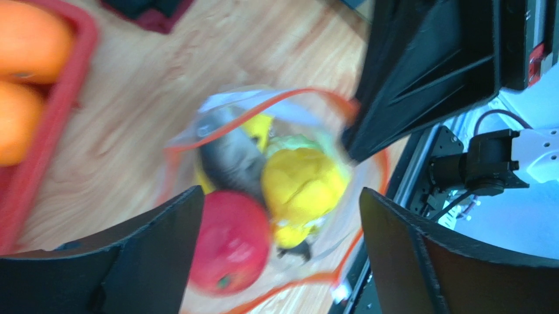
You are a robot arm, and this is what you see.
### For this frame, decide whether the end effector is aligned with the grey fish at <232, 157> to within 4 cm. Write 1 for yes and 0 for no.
0

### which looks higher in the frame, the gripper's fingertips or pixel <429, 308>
In the frame, the gripper's fingertips appear higher than pixel <429, 308>.

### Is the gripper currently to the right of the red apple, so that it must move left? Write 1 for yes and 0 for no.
1

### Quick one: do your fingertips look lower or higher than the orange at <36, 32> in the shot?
In the shot, the fingertips appear lower than the orange at <36, 32>.

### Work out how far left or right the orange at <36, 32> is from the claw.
Roughly 20.5 cm left.

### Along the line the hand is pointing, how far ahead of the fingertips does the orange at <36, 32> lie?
Close to 14.7 cm.

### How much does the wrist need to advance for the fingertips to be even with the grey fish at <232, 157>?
Something like 6.3 cm.

